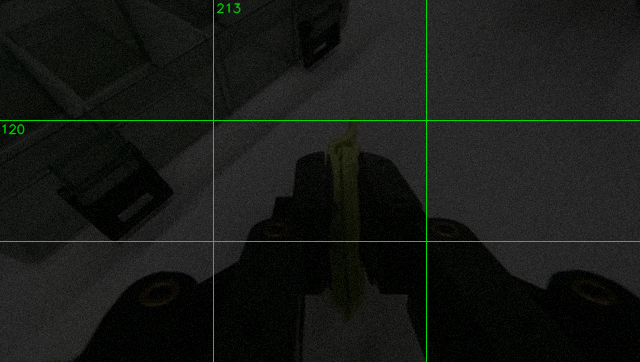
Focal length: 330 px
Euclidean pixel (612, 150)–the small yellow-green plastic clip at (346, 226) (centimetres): 14.2
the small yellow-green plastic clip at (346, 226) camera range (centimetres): 9.2
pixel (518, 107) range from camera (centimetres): 16.3
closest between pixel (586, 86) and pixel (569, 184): pixel (569, 184)
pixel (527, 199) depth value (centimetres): 13.4
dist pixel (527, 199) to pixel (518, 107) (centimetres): 5.5
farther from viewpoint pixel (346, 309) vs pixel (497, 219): pixel (497, 219)
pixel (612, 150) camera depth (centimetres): 15.0
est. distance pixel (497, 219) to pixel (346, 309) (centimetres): 8.0
